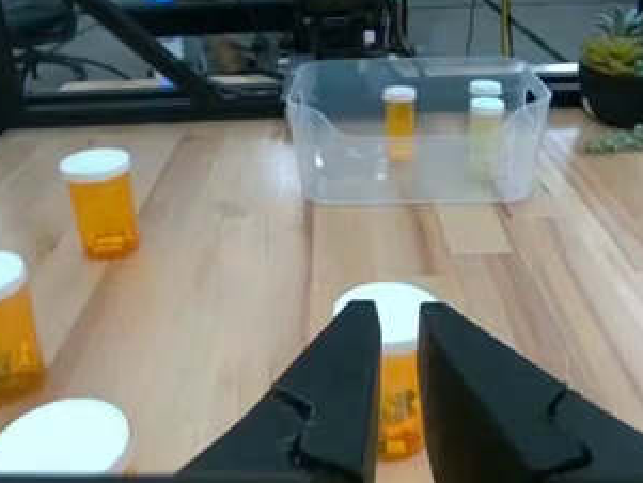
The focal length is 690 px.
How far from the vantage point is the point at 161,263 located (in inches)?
18.51

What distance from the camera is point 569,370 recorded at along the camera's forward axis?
0.349 m

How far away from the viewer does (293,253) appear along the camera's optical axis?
18.65 inches

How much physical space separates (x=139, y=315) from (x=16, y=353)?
7.9cm

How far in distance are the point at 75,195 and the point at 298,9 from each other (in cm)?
33.4

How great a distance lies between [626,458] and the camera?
0.061 m

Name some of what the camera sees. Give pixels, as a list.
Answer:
- clear bin (419, 139)

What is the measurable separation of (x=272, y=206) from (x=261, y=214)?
0.018 meters

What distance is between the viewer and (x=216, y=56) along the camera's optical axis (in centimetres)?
105.3

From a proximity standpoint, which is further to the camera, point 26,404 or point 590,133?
point 590,133

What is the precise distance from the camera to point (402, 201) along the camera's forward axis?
1.743 feet

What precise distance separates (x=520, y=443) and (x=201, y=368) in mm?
315

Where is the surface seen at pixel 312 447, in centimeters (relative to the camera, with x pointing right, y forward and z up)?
(-0.1, 6.4, -1.9)

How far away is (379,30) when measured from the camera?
69.1 centimetres

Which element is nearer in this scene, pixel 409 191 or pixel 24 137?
pixel 409 191

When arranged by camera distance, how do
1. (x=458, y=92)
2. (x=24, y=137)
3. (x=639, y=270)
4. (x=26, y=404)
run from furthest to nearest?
(x=24, y=137) > (x=458, y=92) > (x=639, y=270) > (x=26, y=404)

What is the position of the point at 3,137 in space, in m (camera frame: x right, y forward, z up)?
(-0.328, 0.720, 0.107)

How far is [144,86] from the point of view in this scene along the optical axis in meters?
0.768
